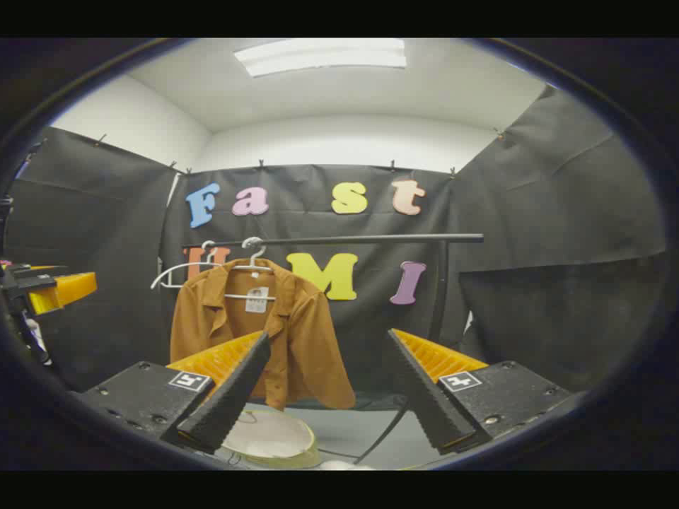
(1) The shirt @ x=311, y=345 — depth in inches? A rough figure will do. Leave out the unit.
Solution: 21
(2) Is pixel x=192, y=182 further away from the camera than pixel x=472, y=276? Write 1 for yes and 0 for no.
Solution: 1
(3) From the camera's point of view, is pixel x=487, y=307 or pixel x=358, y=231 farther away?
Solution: pixel x=358, y=231
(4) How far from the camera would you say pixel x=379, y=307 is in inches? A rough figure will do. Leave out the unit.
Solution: 40
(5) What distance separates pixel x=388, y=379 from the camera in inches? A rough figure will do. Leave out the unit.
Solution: 39
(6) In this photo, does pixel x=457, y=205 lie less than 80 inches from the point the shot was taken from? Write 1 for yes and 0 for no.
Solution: 1
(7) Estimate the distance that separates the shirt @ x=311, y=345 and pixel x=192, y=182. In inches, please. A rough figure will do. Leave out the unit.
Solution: 51
